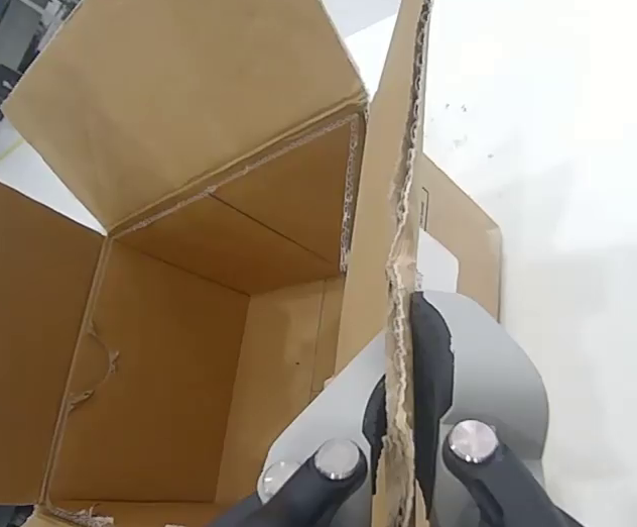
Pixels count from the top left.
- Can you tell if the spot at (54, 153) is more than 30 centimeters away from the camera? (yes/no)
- Yes.
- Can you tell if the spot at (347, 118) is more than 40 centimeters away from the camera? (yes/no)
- No.
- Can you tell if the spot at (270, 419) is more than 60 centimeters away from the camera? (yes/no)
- No.
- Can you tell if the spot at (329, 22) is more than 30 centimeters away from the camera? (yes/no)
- No.
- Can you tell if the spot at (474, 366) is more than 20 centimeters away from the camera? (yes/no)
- No.
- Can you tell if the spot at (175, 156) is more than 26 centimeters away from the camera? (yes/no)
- Yes.
